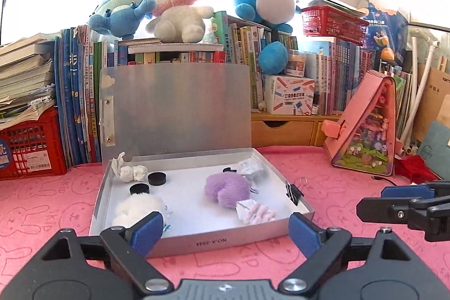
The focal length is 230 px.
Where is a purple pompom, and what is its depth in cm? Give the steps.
Position in the image: (227, 185)
Edges: (204, 187), (250, 192)
Apparent size = √((250 − 204)² + (192 − 187)²) = 46 px
True size ≈ 7.2 cm
Depth = focal length × true size / apparent size = 230 × 7.2 / 46 = 36.0 cm
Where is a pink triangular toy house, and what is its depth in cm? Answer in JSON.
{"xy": [367, 131], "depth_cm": 47.7}
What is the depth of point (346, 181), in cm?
46.2
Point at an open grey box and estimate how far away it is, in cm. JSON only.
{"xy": [214, 241], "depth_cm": 26.8}
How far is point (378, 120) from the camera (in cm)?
46.0
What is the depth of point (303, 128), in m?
0.580
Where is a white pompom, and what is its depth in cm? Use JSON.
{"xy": [140, 209], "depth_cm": 27.4}
